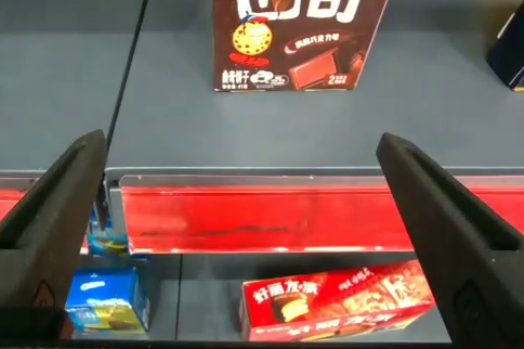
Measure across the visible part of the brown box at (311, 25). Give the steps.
Actual span ≈ 9.0 cm
Edges: (213, 25), (378, 25)
Span in pixels = 378 - 213 = 165 px
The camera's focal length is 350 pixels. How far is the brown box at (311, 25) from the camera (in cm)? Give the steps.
Depth = focal length * actual span / span in pixels = 350 * 9.0 / 165 = 19.1 cm
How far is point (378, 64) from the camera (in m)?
0.24
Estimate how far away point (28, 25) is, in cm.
27.8
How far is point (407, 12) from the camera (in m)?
0.28
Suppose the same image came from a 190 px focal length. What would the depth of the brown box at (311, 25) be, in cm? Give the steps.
Depth = focal length * actual span / span in pixels = 190 * 9.0 / 165 = 10.4 cm
